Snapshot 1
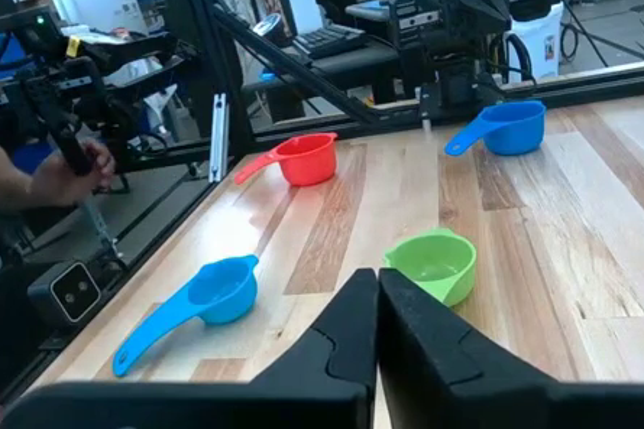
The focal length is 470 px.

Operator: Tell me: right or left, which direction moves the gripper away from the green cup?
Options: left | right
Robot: left
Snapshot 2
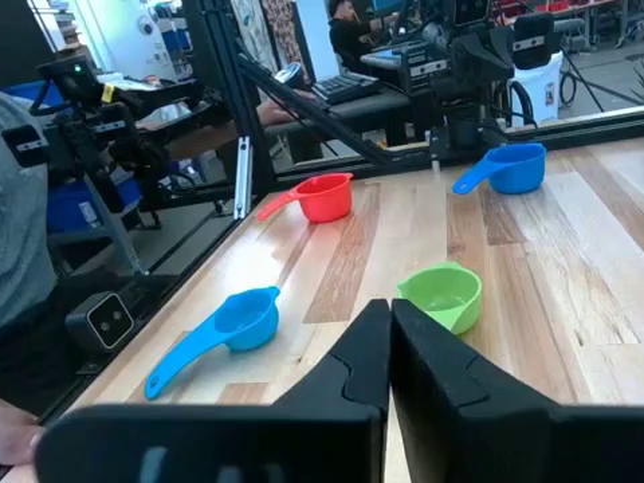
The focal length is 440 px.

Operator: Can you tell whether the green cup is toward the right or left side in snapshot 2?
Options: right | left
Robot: right
